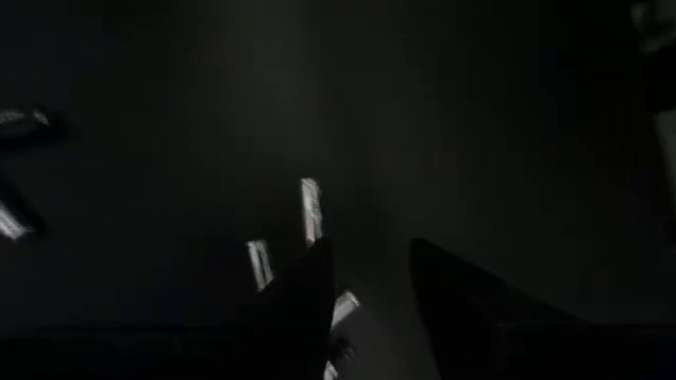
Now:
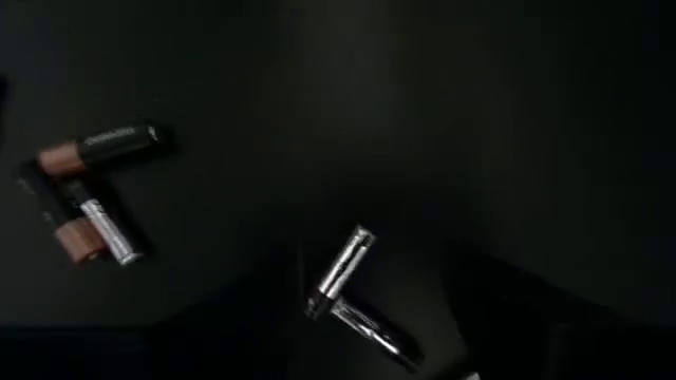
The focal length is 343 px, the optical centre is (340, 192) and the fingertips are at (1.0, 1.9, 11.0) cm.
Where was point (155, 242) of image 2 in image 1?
[46, 220]
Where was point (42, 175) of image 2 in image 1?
out of view
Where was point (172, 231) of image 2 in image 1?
[64, 209]
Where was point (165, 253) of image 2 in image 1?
[57, 231]
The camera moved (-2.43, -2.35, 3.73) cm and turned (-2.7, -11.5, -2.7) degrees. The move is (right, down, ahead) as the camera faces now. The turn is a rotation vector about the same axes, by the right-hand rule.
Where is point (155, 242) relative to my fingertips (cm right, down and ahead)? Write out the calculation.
Same point in image 1: (46, 220)
Lens distortion: small
With the camera's turn undone = (46, 220) rotated by (2.7, 11.5, 2.7) degrees = (149, 191)
Parallax in y = 191 - 242 = -51 px
Pixels from centre = 191 - 192 = -1 px
Depth = (focal length × move down - pixels from centre × move ahead) / parallax = (343 × (-2.35) - (-1) × 3.73) / (-51) = (-806.05 - (-3.73)) / (-51) = -802.32 / (-51) = 15.7 cm
Right of the camera = (x - centre x) × depth / focal length = (155 - 340) × 15.7 / 343 = -8.5 cm
Down from the camera = (y - centre y) × depth / focal length = (242 - 192) × 15.7 / 343 = 2.3 cm
From the fingertips = (right, down, depth) - fingertips = (-8.5, 2.3, 15.7) - (1.0, 1.9, 11.0) = (-9.5, 0.4, 4.7) cm
Is that point where the fingertips would close? no
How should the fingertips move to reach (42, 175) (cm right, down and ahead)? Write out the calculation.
Same point in image 1: out of view, so can't triangulate
Depth ≈ 14.4 cm
Right of the camera ≈ -12.7 cm
Down from the camera ≈ -0.7 cm
From the fingertips = (right, down, depth) - fingertips = (-12.7, -0.7, 14.4) - (1.0, 1.9, 11.0) = (-13.7, -2.6, 3.4) cm
Is that point where the fingertips would close? no
